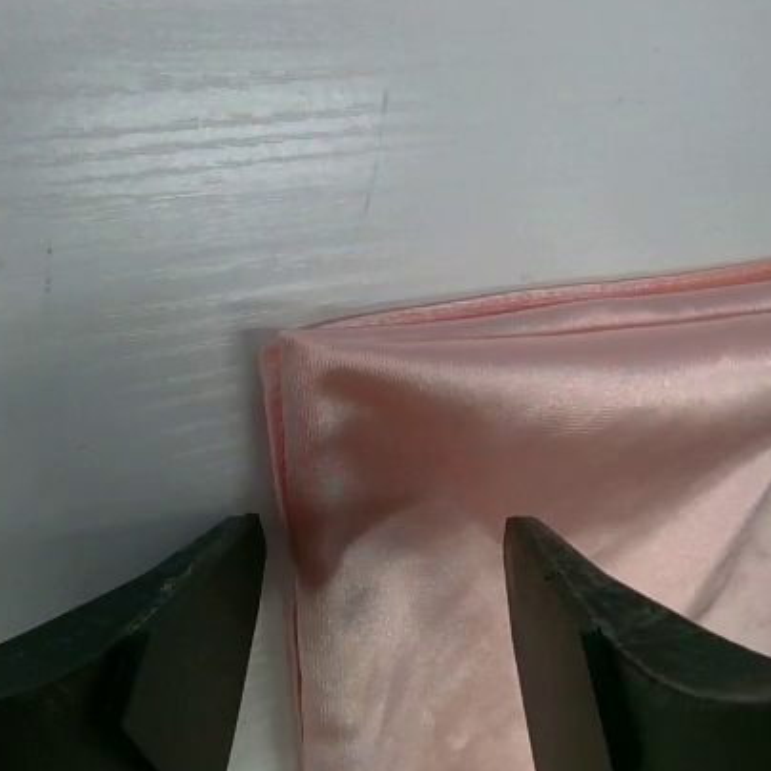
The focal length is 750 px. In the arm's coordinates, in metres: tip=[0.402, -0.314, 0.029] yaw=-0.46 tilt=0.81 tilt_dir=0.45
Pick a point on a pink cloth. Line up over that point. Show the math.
Pink cloth: pixel (682, 418)
Spot straight below the gripper: (348, 509)
Error right in the image ~ 0.100 m
Error up in the image ~ 0.007 m
Image right, in the arm's axes = (cos(yaw), sin(yaw)) = (cos(-0.46), sin(-0.46)) = (0.896, -0.444)
Image up, in the arm's axes = (-sin(yaw), cos(yaw)) = (0.444, 0.896)
Move = error right * image right + error up * image up = 0.100 * (0.896, -0.444) + 0.007 * (0.444, 0.896) = (0.093, -0.038) m
Goal = tip + move = (0.402, -0.314) + (0.093, -0.038) = (0.495, -0.352) m
Distance to move = sqrt(0.093**2 + (-0.038)**2) = 0.100 m
Already lined up (within 0.02 m)? 0.100 >= 0.02, so no
